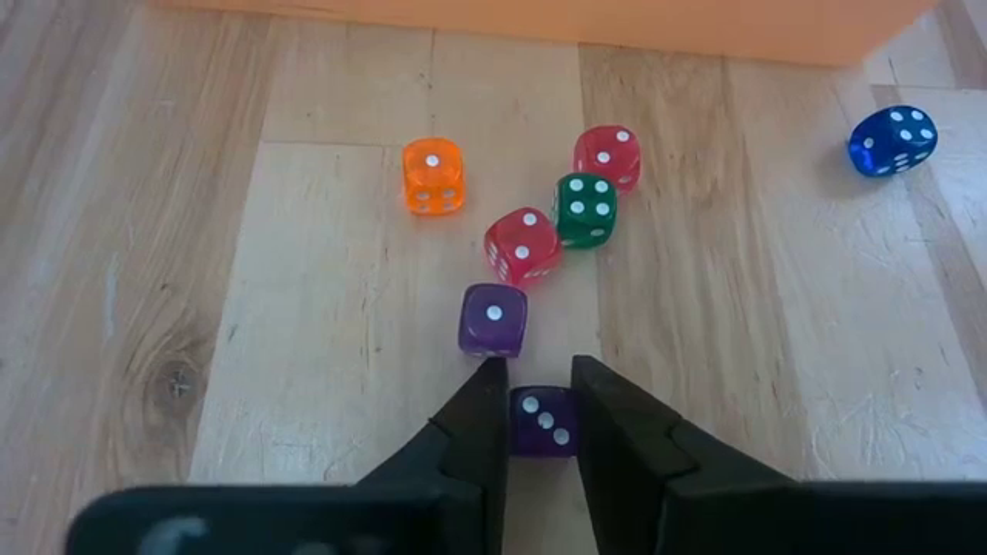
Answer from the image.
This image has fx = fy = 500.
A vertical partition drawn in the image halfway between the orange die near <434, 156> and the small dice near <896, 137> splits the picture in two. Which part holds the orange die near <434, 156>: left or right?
left

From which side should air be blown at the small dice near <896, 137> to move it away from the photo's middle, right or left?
left

